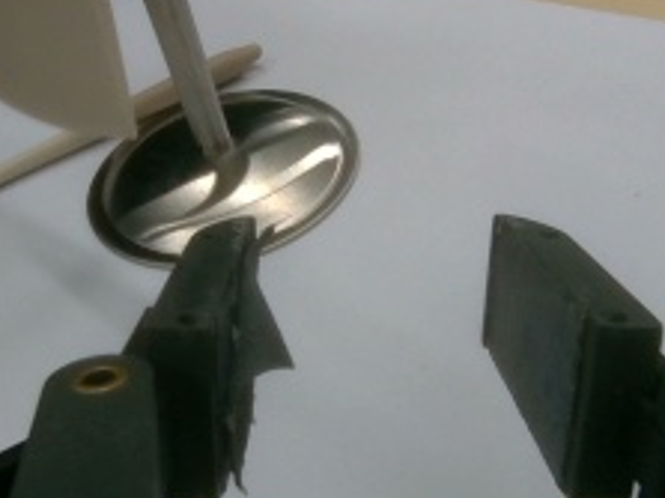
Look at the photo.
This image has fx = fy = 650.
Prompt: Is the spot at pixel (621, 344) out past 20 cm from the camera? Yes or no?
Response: No

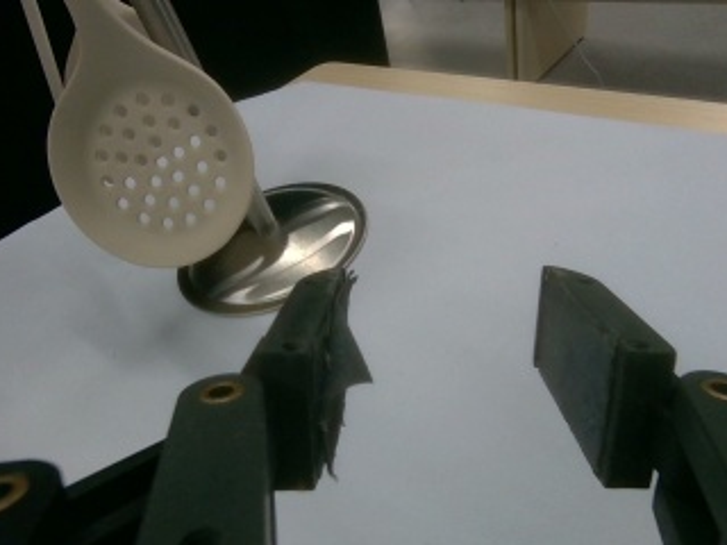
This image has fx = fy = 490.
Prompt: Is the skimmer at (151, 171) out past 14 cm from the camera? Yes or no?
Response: Yes

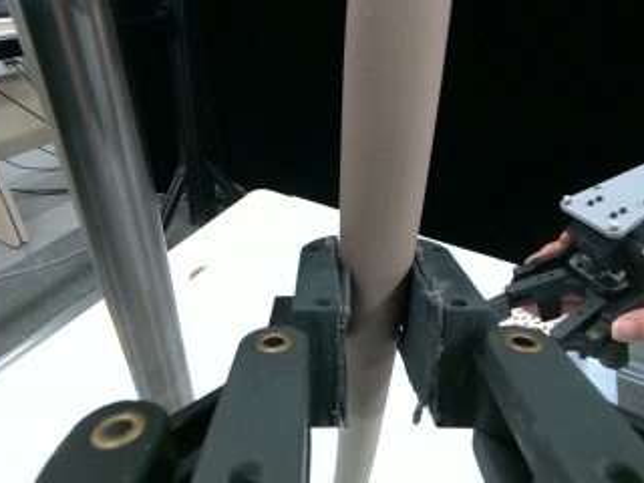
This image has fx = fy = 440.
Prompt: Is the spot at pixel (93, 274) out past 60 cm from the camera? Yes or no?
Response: Yes

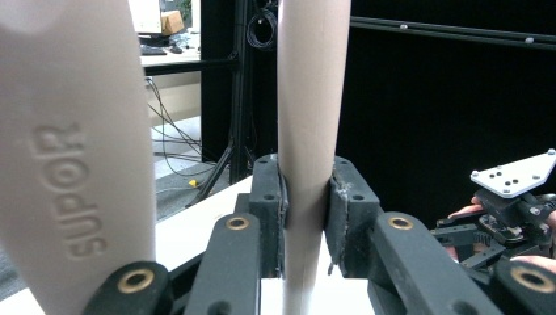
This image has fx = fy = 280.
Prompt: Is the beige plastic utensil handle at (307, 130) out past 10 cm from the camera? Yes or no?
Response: No

